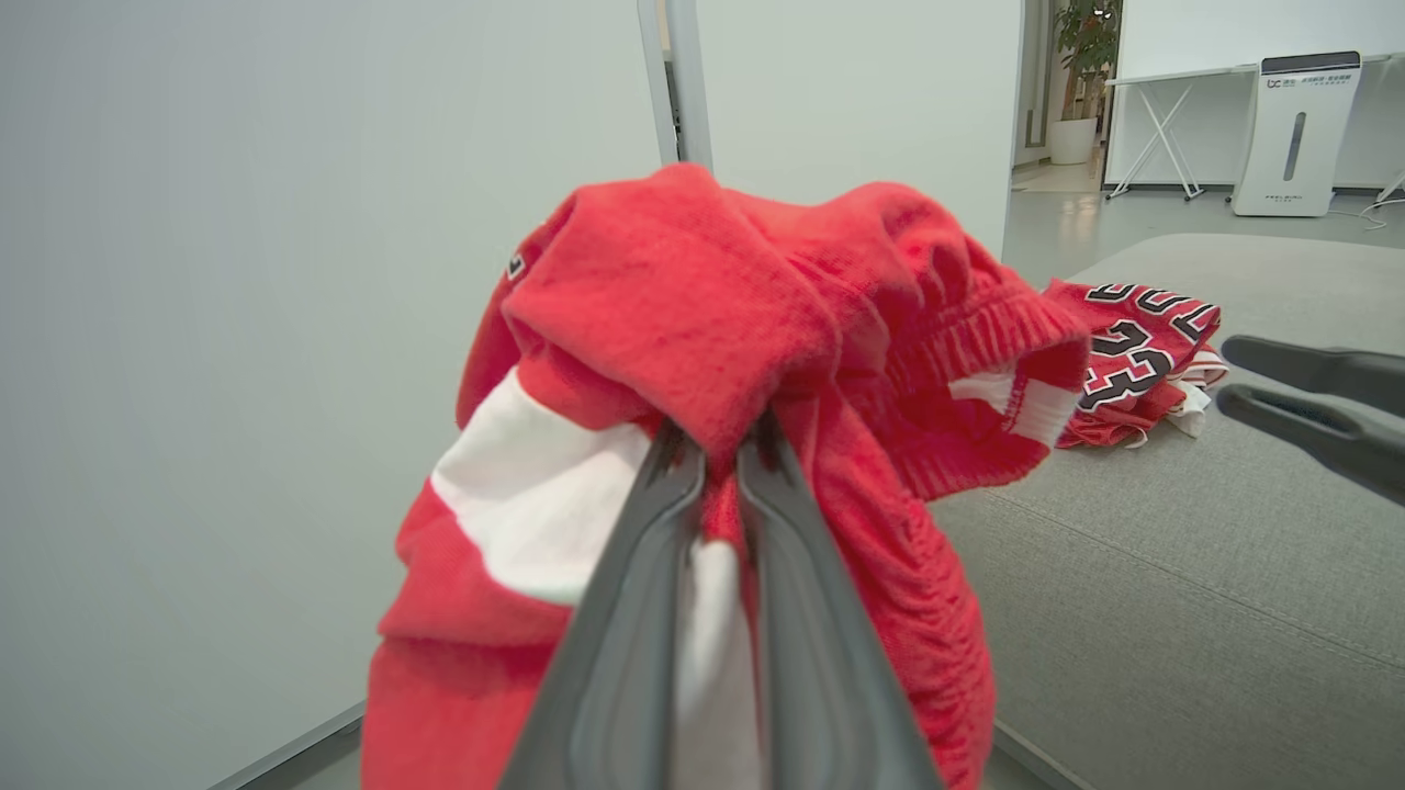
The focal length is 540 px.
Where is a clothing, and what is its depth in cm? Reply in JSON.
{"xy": [1154, 325], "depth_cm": 42.7}
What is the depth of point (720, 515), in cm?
8.2
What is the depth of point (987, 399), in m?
0.137
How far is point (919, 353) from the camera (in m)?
0.115
